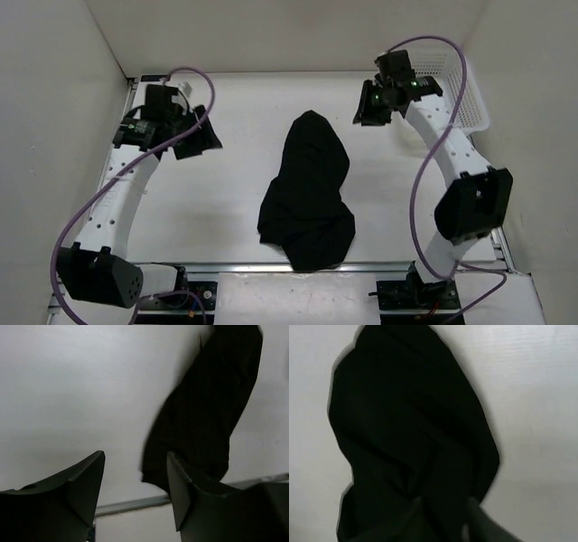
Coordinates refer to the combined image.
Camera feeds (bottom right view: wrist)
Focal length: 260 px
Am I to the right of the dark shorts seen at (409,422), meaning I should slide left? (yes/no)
yes
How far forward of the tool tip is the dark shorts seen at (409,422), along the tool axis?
0.158 m from the fingertips.
